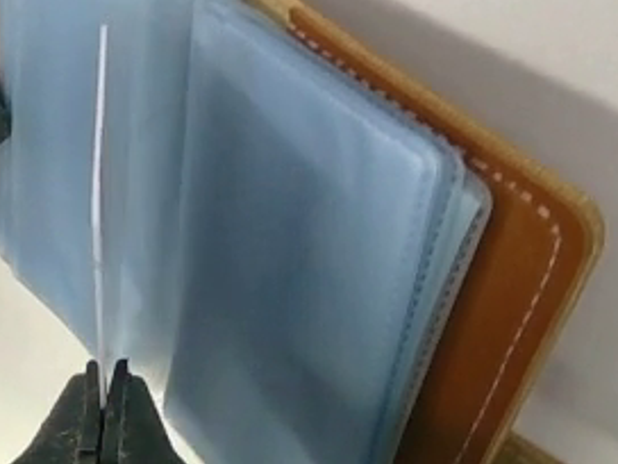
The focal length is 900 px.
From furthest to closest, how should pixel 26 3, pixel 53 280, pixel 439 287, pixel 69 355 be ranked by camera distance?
pixel 69 355, pixel 53 280, pixel 26 3, pixel 439 287

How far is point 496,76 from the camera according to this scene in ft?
0.490

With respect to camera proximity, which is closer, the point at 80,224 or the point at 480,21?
the point at 480,21

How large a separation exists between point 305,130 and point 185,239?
0.131 ft

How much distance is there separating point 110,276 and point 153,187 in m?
0.026

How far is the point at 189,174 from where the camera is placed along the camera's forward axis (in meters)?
0.157

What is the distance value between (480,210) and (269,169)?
0.117ft

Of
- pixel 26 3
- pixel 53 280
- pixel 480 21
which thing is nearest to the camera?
pixel 480 21

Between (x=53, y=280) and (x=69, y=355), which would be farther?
(x=69, y=355)

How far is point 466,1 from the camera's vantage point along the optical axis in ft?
0.487

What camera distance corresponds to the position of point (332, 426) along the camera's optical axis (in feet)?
0.466

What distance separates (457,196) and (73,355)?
0.476 feet

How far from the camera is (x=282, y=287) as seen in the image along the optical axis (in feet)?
0.472

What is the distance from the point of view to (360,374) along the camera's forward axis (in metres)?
0.136

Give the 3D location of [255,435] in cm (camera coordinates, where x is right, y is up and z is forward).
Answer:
(-1.0, -3.6, 15.7)

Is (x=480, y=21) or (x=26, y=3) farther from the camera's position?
(x=26, y=3)

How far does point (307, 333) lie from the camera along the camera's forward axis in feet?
0.466

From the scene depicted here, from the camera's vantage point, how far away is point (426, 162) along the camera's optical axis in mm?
119

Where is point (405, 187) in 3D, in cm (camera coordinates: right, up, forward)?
(1.2, 0.6, 12.1)

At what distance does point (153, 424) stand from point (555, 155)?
76mm

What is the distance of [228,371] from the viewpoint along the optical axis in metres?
0.160

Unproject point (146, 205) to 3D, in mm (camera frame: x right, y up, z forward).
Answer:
(-31, 5, 166)

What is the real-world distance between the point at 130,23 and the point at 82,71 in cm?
2.1
